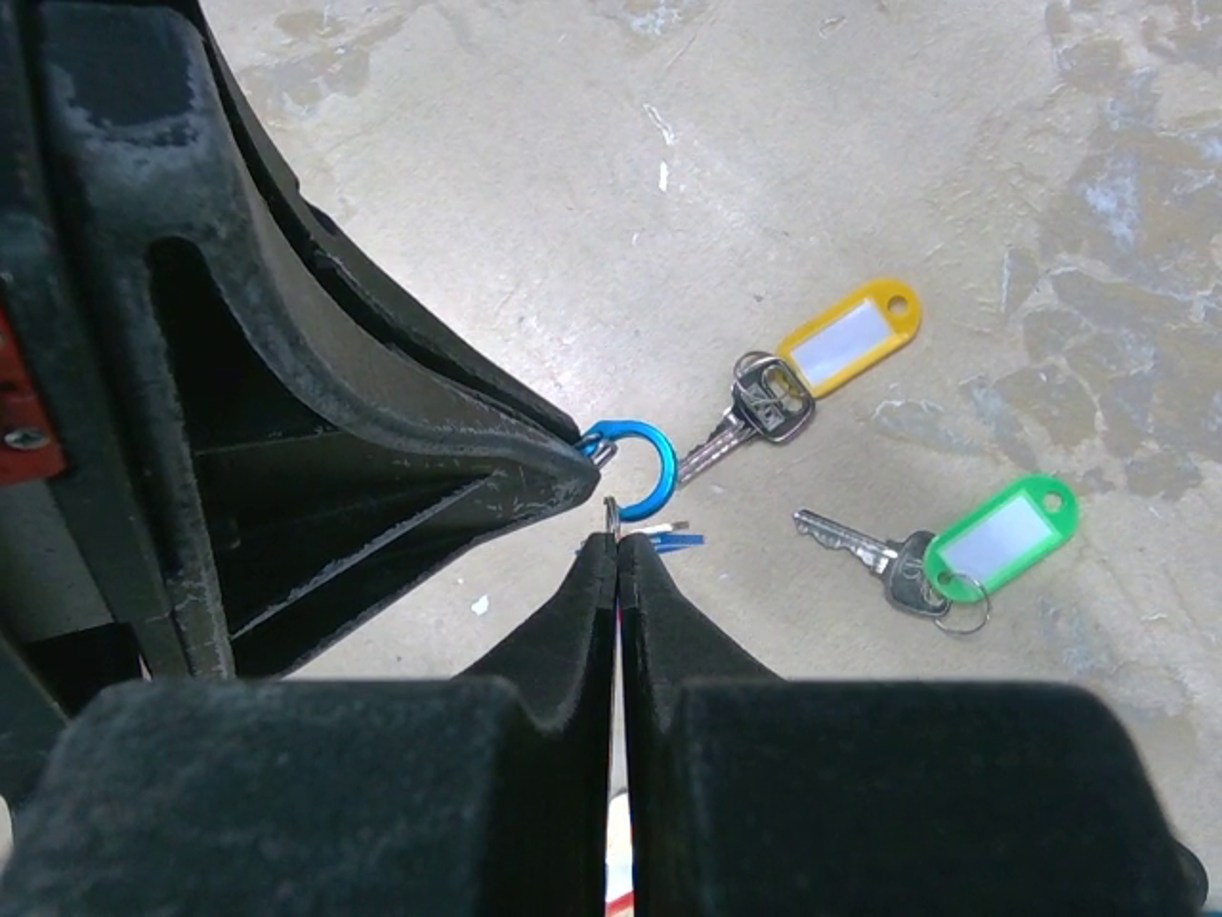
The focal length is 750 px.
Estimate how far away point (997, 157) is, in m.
0.23
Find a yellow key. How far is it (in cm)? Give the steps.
Location: (867, 325)
Opposite edges: (797, 371), (914, 295)
Span in pixels = √((914 − 797)² + (371 − 295)²) = 140 px
Physical span ≈ 4.3 cm
Distance from the camera = focal length × physical span / span in pixels = 750 × 4.3 / 140 = 23.0 cm
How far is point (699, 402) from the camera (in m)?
0.24
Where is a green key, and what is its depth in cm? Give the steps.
Location: (1028, 520)
Opposite edges: (935, 586), (1070, 490)
Span in pixels = √((1070 − 935)² + (586 − 490)²) = 166 px
Physical span ≈ 4.9 cm
Distance from the camera = focal length × physical span / span in pixels = 750 × 4.9 / 166 = 22.1 cm
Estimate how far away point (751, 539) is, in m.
0.24
